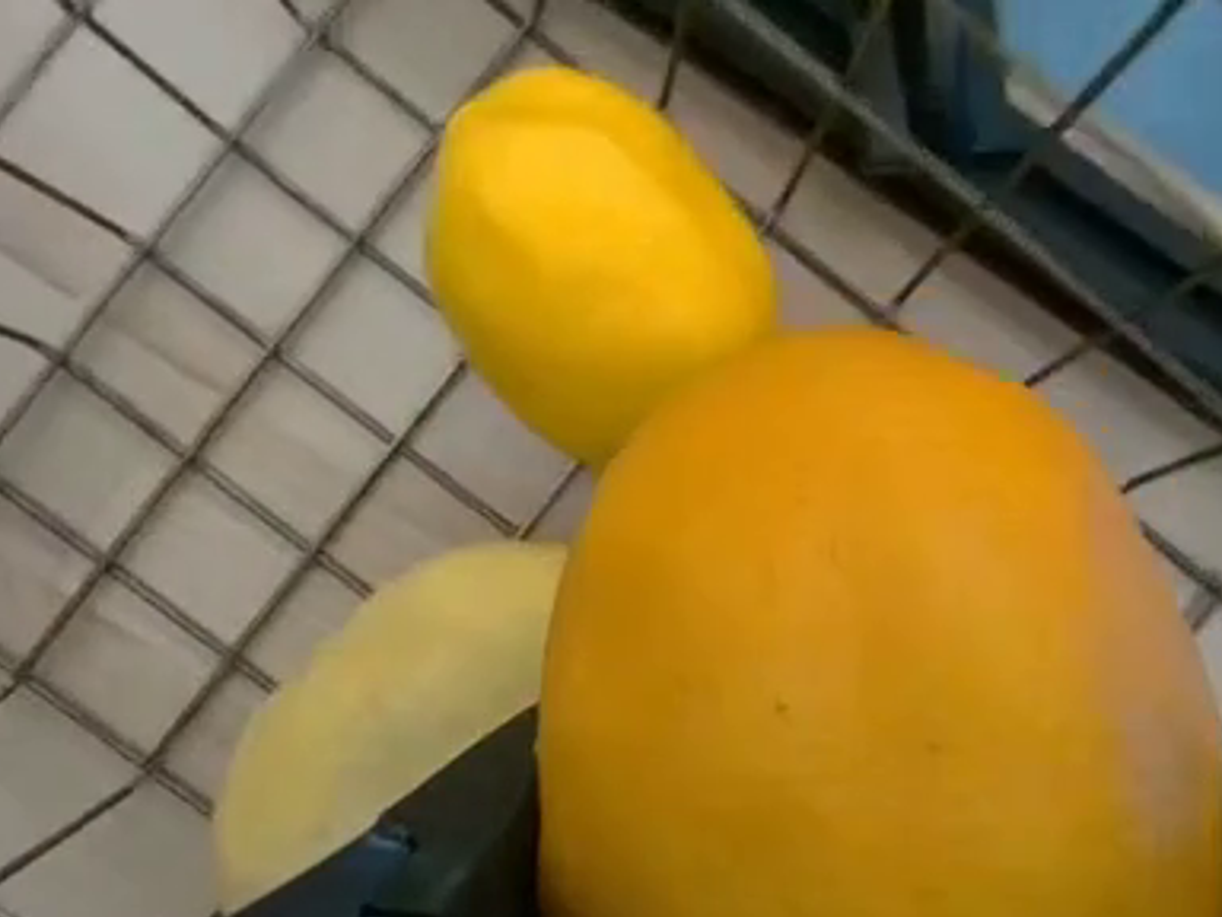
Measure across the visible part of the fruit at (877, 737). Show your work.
Physical size ≈ 5.0 cm
Edge pixels: (541, 740), (1219, 735)
Size in pixels = sqrt((1219 - 541)^2 + (740 - 735)^2) = 678 px
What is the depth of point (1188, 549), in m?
0.203
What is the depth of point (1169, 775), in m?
0.070
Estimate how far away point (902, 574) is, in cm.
7.1
